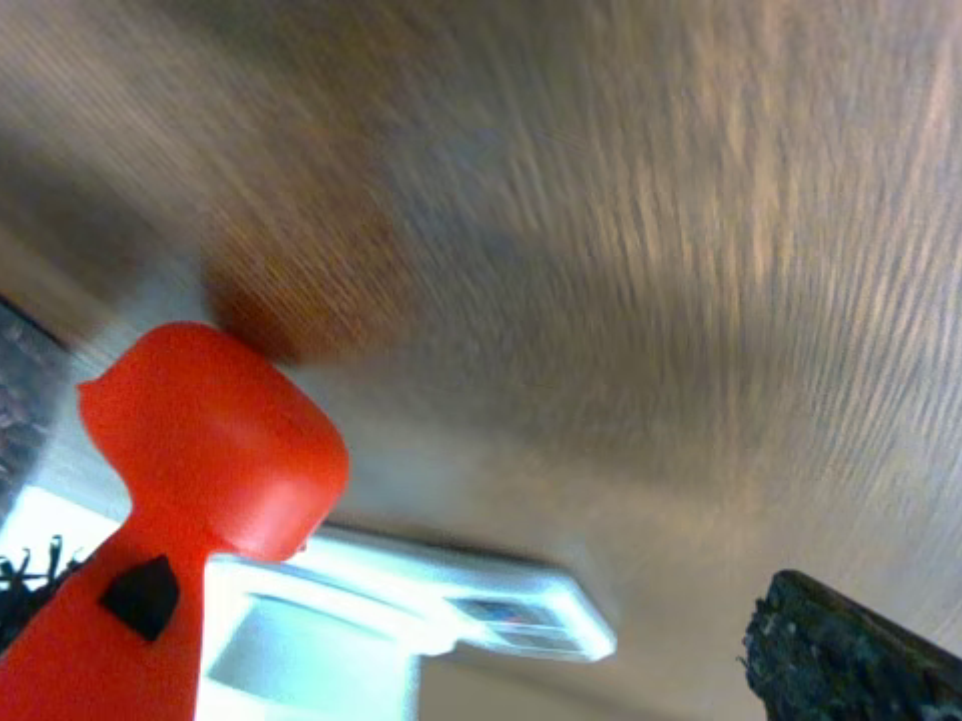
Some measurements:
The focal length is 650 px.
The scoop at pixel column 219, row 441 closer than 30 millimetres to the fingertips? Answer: no
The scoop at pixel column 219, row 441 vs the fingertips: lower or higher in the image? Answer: higher
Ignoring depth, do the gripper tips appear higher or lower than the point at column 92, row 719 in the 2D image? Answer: higher
